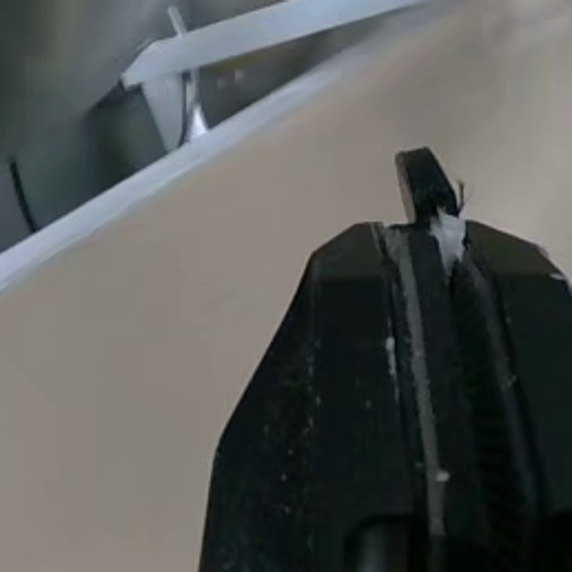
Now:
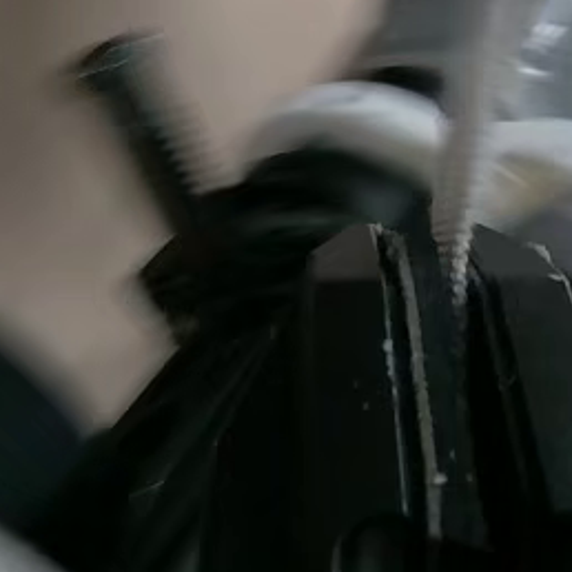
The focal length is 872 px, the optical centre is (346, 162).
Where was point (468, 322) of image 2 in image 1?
on the gripper
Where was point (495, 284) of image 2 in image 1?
on the gripper
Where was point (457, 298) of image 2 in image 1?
on the gripper
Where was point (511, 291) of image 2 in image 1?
on the gripper
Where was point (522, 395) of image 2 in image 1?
on the gripper
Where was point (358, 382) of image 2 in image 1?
on the gripper
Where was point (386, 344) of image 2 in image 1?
on the gripper
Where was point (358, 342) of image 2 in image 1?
on the gripper
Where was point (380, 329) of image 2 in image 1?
on the gripper
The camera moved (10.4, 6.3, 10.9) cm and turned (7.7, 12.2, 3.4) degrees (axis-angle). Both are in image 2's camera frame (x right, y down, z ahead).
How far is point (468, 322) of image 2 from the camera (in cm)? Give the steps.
In image 1: it moves with the camera, so can't triangulate
Estimated depth ≈ 7.3 cm
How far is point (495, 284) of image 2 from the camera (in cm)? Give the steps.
In image 1: it moves with the camera, so can't triangulate
Estimated depth ≈ 7.4 cm
